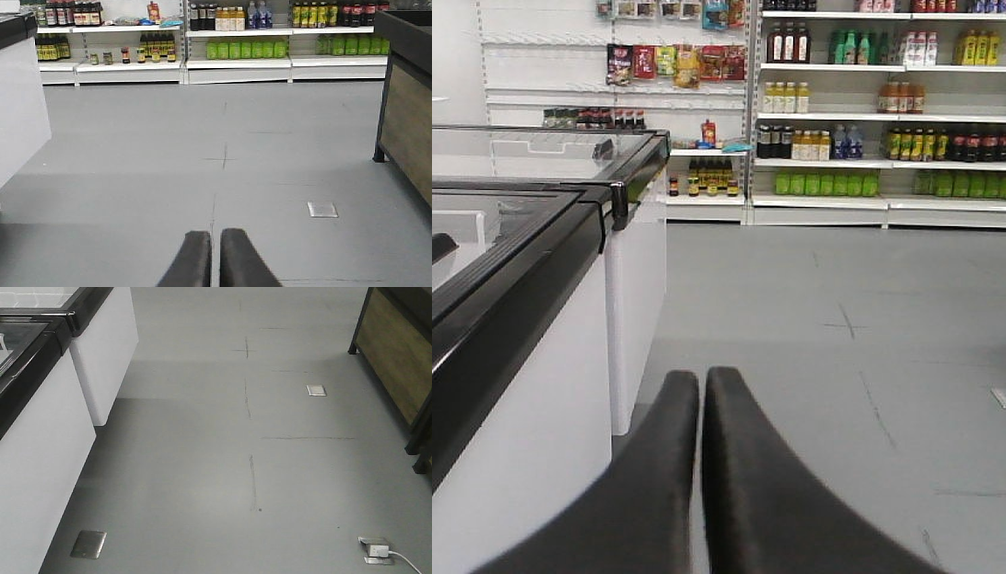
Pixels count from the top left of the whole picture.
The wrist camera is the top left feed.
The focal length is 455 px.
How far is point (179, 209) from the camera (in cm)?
199.8
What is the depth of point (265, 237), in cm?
178.4
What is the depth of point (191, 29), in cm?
393.2
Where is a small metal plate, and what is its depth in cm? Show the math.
Position in the image: (323, 209)
Edges: (308, 209), (335, 209)
Size in pixels = 335 − 308 = 27 px
Real size ≈ 11.3 cm
Depth = focal length × real size / size in pixels = 455 × 11.3 / 27 = 190.4 cm
